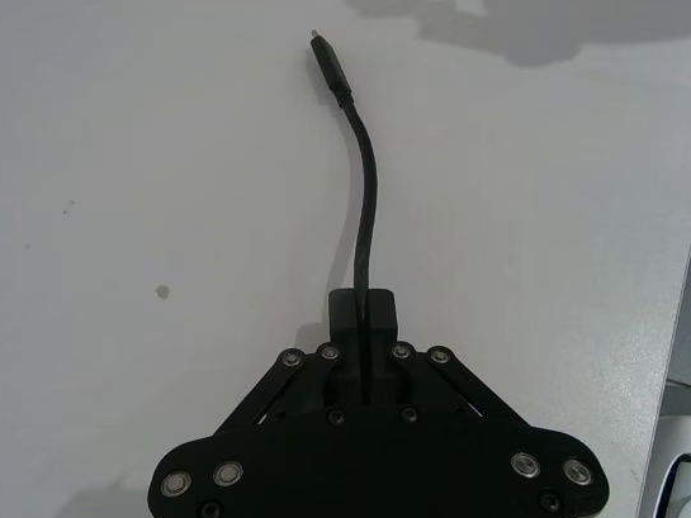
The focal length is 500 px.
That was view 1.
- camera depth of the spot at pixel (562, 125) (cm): 21.5
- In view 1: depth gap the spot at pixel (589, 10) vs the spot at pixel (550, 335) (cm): 6.6
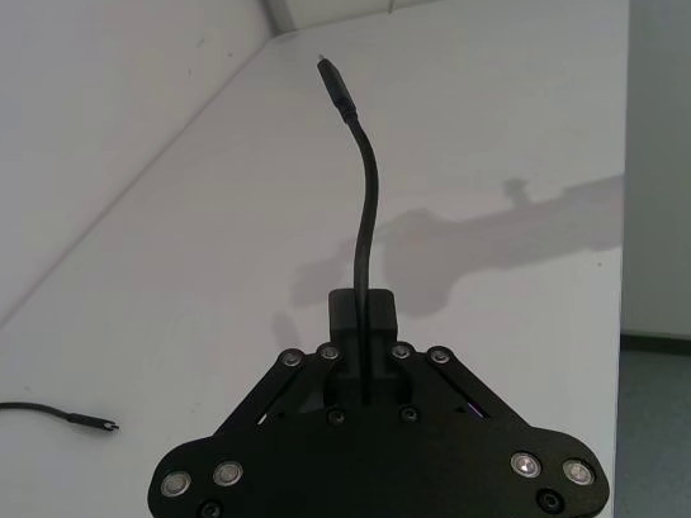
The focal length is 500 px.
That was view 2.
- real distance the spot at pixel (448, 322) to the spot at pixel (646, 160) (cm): 76.1
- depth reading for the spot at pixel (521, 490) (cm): 9.7
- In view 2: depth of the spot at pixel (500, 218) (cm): 37.7
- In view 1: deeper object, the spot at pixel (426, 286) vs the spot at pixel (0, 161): spot at pixel (0, 161)
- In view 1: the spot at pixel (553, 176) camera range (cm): 20.4
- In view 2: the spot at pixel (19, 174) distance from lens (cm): 51.1
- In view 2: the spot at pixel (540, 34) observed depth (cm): 59.0
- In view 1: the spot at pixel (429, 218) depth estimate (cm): 20.0
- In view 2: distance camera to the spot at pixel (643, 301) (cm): 107.2
